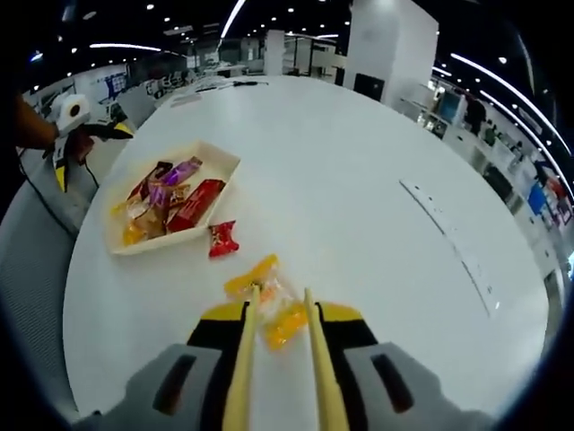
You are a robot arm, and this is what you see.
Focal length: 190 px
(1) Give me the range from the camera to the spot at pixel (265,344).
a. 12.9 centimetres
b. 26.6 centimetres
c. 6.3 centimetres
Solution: a
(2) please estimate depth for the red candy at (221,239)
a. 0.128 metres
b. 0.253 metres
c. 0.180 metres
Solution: c
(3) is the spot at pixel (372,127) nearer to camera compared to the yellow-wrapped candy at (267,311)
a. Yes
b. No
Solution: b
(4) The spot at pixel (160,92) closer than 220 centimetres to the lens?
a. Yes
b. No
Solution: b
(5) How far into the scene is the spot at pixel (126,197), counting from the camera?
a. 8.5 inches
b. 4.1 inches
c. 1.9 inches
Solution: a
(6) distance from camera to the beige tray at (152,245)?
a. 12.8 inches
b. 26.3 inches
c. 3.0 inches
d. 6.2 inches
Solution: d
